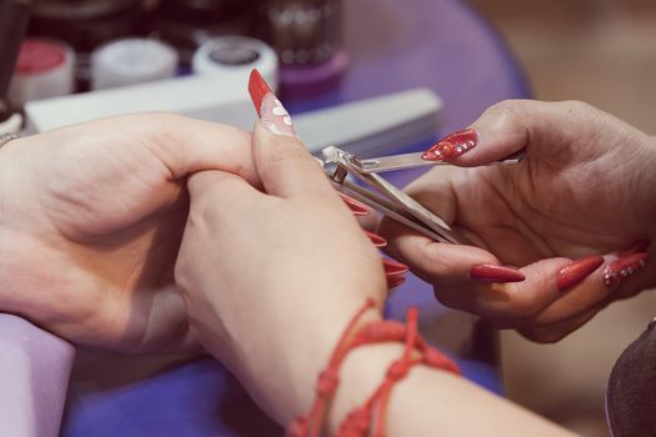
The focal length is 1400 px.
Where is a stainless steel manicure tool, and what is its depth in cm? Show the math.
Position in the image: (389, 191)
Edges: (324, 164), (474, 244)
Size in the image = sqrt((474 - 324)**2 + (244 - 164)**2) = 170 px
Actual size ~ 6.2 cm
Depth = focal length * actual size / size in the image = 1400 * 6.2 / 170 = 51.1 cm
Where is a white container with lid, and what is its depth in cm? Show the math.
Position in the image: (131, 63)
Edges: (91, 69), (178, 56)
Size in the image = sqrt((178 - 91)**2 + (69 - 56)**2) = 88 px
Actual size ~ 4.1 cm
Depth = focal length * actual size / size in the image = 1400 * 4.1 / 88 = 65.2 cm
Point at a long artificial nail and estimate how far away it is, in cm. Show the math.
Position in the image: (269, 106)
Edges: (250, 75), (288, 135)
Size in the image = sqrt((288 - 250)**2 + (135 - 75)**2) = 71 px
Actual size ~ 2.5 cm
Depth = focal length * actual size / size in the image = 1400 * 2.5 / 71 = 49.3 cm
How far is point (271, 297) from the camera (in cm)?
43.2
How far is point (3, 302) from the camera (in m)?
0.491
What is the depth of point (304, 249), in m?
0.436
